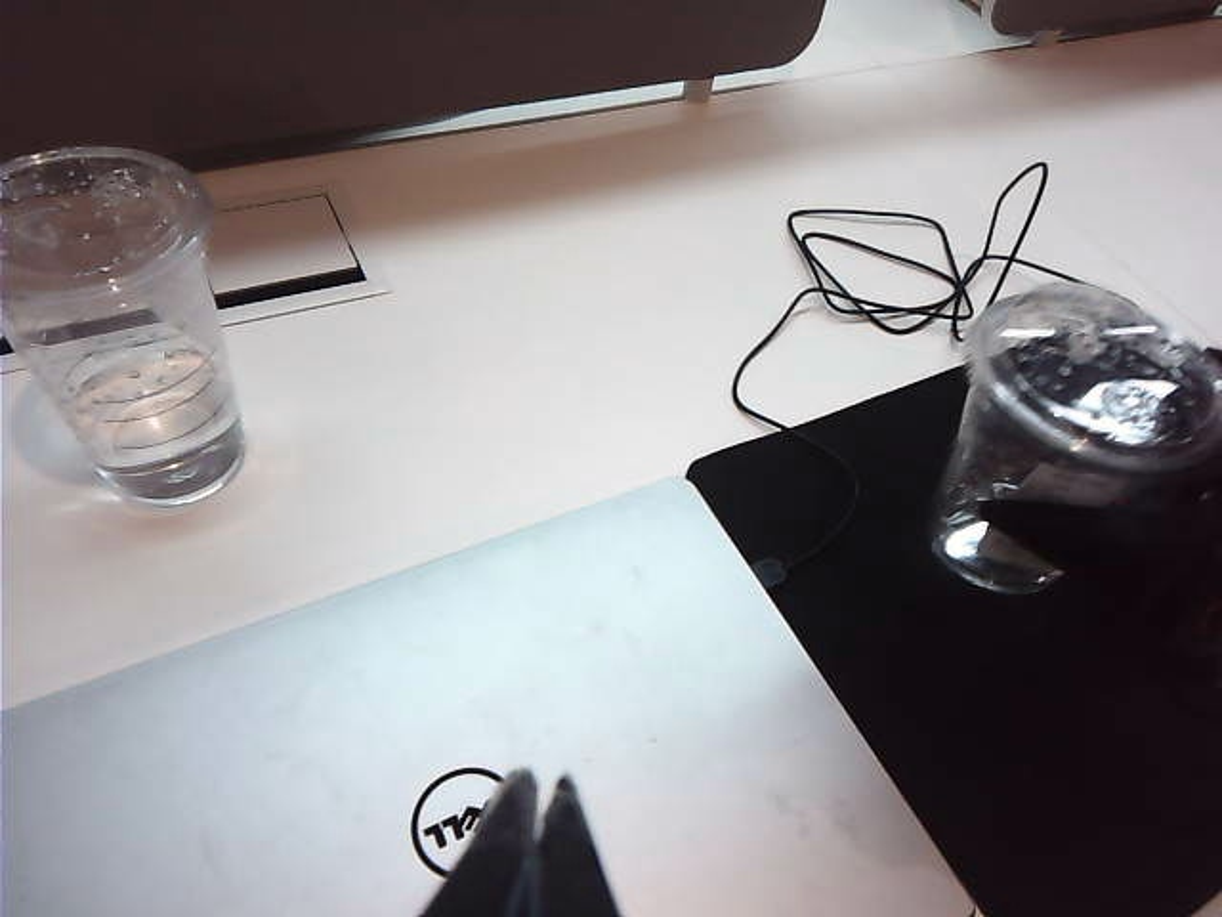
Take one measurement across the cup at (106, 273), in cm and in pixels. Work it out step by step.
Real size ≈ 15.9 cm
Endpoints: (89, 147), (139, 500)
Size in the image = √((139 - 89)² + (500 - 147)²) = 357 px
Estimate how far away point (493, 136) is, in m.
0.666
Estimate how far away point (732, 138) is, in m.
0.704
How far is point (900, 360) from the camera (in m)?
0.556
